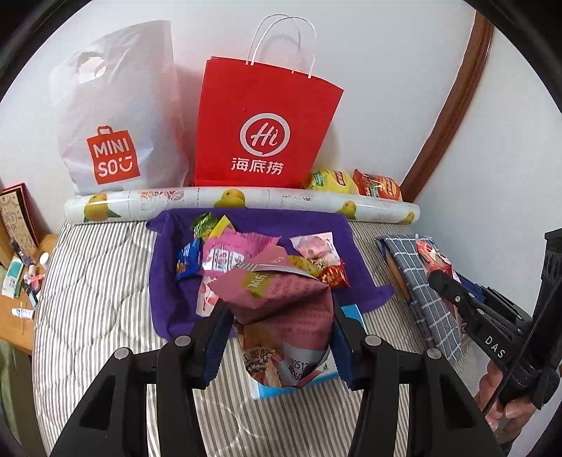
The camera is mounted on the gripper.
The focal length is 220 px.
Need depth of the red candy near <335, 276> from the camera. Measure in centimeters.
I'd estimate 33.9 cm.
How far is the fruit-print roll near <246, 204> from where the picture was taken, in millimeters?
Close to 366 mm.
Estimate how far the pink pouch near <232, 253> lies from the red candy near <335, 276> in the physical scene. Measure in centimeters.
approx 17.1 cm
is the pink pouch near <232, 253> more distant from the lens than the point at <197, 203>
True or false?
False
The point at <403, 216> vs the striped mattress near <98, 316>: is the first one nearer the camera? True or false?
False
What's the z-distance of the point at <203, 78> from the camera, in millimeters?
I'd say 225 mm.
